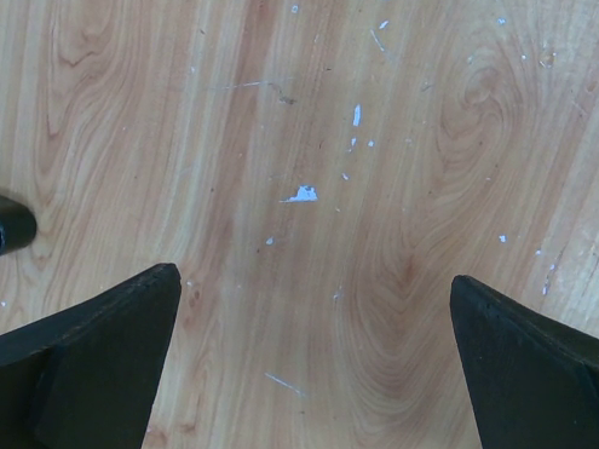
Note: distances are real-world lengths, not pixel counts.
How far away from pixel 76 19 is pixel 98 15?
14 millimetres

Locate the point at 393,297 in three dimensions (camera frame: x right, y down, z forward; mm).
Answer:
(42, 32, 207)

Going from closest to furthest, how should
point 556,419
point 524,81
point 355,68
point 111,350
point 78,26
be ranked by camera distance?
point 556,419
point 111,350
point 524,81
point 355,68
point 78,26

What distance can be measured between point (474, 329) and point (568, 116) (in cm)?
10.0

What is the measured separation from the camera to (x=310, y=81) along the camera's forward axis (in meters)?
0.21

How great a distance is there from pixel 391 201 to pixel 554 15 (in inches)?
3.67

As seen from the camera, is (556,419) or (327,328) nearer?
(556,419)

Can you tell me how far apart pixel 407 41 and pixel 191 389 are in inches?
7.89

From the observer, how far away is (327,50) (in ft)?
0.66

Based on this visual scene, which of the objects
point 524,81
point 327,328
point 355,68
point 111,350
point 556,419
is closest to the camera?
point 556,419

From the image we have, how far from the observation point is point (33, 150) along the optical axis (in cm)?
26.7

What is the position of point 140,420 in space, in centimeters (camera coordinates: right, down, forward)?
(-4.1, 5.1, 12.3)

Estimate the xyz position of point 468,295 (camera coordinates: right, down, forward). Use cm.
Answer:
(4.8, 2.0, 13.2)

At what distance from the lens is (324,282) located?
217mm

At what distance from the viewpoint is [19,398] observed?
0.241 ft

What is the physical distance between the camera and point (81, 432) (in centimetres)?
9.2

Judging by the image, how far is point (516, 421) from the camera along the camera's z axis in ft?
0.32

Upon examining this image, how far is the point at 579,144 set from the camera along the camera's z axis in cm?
17.4

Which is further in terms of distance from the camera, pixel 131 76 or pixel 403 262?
pixel 131 76

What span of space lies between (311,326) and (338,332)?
0.01 meters

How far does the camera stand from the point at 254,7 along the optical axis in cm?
21.1

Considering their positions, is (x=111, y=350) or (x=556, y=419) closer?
(x=556, y=419)

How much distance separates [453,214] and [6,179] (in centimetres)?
24.9
